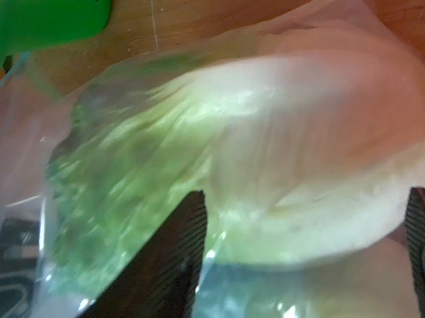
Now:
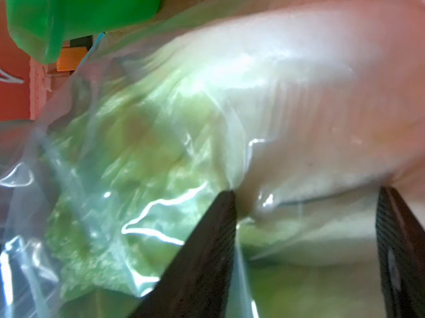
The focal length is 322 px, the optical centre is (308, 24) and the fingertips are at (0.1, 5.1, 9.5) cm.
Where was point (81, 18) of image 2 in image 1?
[25, 34]
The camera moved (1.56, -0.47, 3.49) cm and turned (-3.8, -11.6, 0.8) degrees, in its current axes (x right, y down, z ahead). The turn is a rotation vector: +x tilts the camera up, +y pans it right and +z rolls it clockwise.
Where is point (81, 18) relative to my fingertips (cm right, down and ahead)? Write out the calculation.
In image 1: (25, 34)
Lens distortion: small
Without the rotation = (25, 34) rotated by (3.8, 11.6, -0.8) degrees = (124, 16)
Disparity in x = 124 - 81 = 43 px
Pixels from centre = 124 - 308 = -184 px
Depth = (focal length · move right - pixels from centre · move ahead) / disparity = (322 · 1.56 - (-184) · 3.49) / 43 = (502.32 - (-642.16)) / 43 = 1144.48 / 43 = 26.6 cm
Right of the camera = (x - centre x) · depth / focal length = (81 - 308) · 26.6 / 322 = -18.8 cm
Down from the camera = (y - centre y) · depth / focal length = (18 - 24) · 26.6 / 322 = -0.5 cm
Offset = (right, down, depth) - fingertips = (-18.8, -0.5, 26.6) - (0.1, 5.1, 9.5) = (-18.9, -5.6, 17.1) cm
Between the fingers? no
